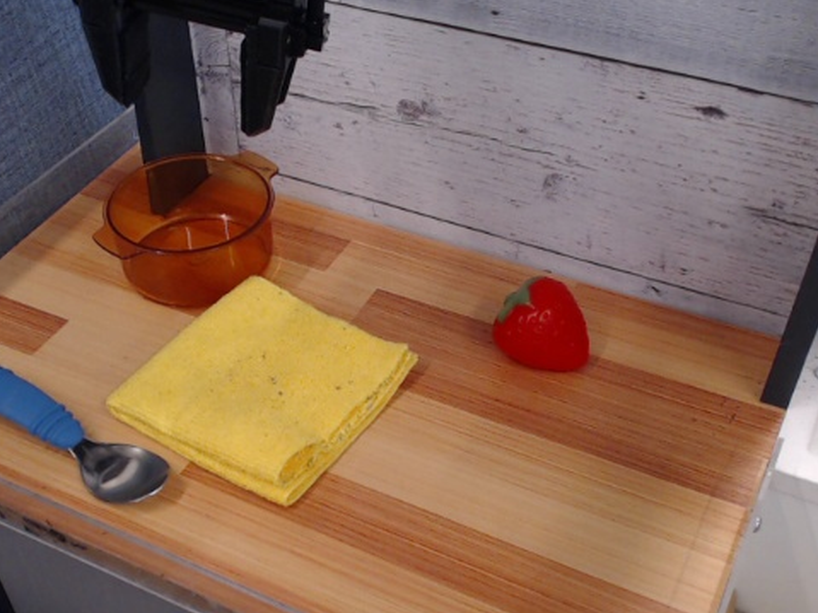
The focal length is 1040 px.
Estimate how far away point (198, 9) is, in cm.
37.5
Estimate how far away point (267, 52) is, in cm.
37.1
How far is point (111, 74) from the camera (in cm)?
39.7
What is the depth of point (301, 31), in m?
0.372
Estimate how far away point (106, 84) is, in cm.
40.2
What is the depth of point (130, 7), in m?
0.382
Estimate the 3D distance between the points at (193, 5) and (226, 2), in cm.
1.2
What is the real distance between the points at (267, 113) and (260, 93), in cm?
1.0
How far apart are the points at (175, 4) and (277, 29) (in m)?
0.043
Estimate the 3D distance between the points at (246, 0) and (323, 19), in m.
0.029
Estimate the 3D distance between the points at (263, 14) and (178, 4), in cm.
3.5
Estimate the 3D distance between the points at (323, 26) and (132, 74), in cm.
8.5
